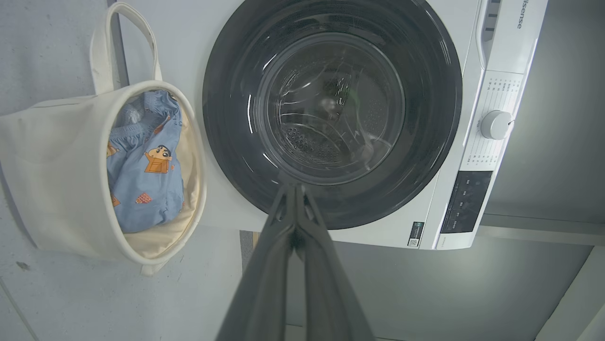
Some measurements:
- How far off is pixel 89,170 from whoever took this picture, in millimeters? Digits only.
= 281
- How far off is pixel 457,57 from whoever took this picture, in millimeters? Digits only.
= 413
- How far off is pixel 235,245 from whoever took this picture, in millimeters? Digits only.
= 1471
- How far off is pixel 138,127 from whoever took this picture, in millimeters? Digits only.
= 405
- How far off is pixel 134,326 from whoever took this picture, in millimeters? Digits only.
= 663
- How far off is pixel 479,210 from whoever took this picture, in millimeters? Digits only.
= 538
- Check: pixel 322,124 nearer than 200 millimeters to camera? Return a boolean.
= false
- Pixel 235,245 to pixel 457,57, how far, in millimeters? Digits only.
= 1433
